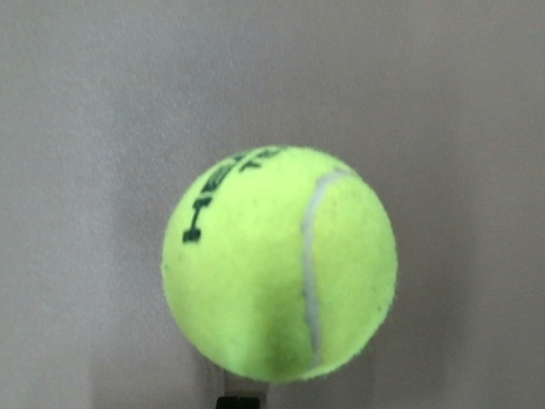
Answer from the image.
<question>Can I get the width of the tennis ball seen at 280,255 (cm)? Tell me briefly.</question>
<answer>The true width of the tennis ball seen at 280,255 is 6.1 centimetres.</answer>
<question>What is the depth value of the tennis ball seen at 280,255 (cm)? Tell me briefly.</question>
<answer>The depth of the tennis ball seen at 280,255 is 10.1 centimetres.</answer>
